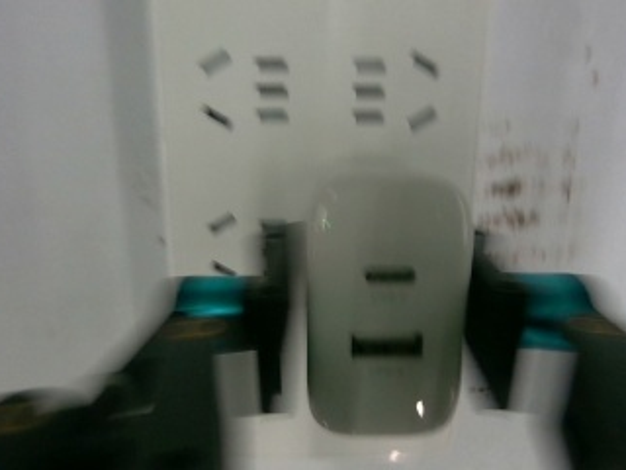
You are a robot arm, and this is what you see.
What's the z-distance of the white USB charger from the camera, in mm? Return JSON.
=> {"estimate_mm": 87}
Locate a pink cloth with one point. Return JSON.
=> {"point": null}
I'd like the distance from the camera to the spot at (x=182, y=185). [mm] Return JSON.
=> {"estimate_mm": 115}
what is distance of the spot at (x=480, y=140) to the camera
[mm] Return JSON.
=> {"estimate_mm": 139}
